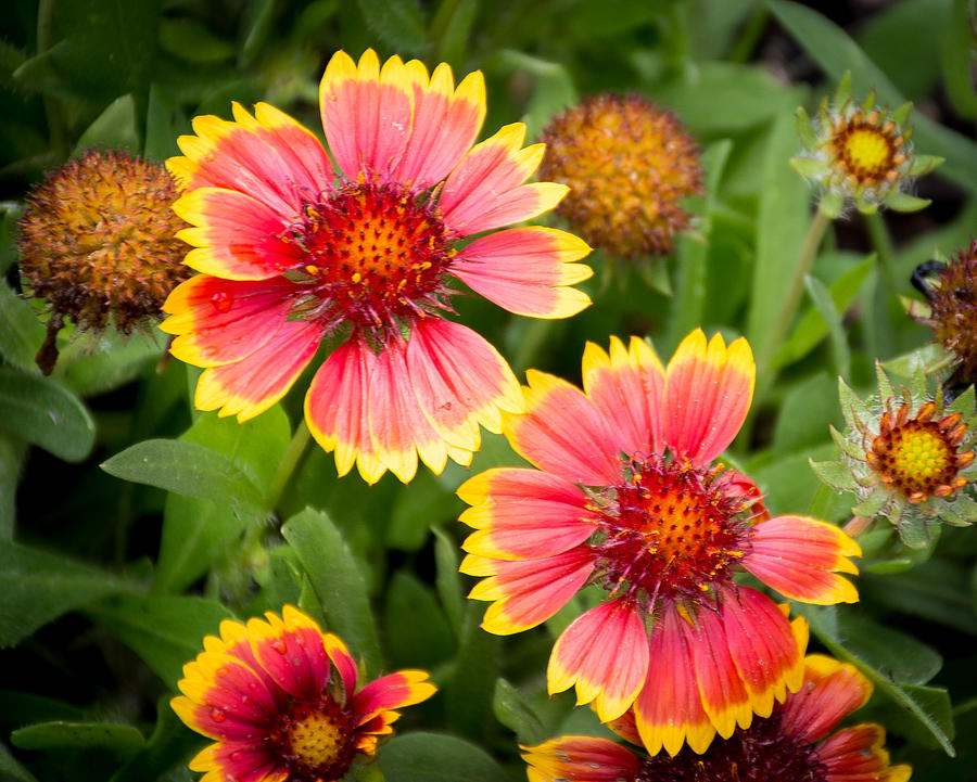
- line length the dark red flower center @ (370, 257) to the green leaf @ (335, 581): 52 millimeters.
- the red and yellow flower @ (367, 261)_width: 65 millimeters.
- the dried flower head @ (622, 172) aperture needed: 27 millimeters.
- the dark red flower center @ (370, 257) breadth: 26 millimeters.
